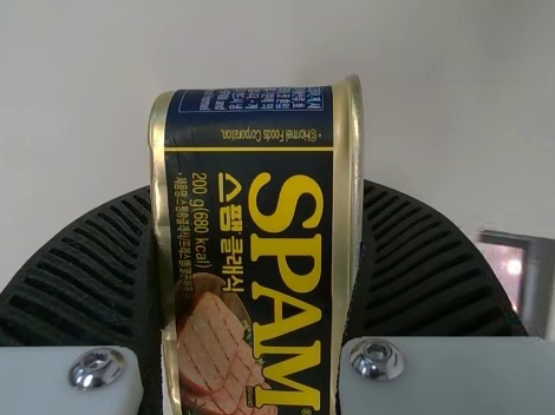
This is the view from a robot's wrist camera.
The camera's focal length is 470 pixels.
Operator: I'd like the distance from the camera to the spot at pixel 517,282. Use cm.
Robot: Approximately 25.8 centimetres.
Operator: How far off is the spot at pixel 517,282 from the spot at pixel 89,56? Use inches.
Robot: They're about 10.0 inches apart.
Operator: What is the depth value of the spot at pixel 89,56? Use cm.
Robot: The spot at pixel 89,56 sits about 21.6 centimetres away.
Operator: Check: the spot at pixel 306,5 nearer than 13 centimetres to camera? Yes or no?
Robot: No
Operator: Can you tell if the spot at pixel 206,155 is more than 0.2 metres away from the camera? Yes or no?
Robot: No
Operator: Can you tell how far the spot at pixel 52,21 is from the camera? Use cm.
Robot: 21.2 centimetres, roughly.
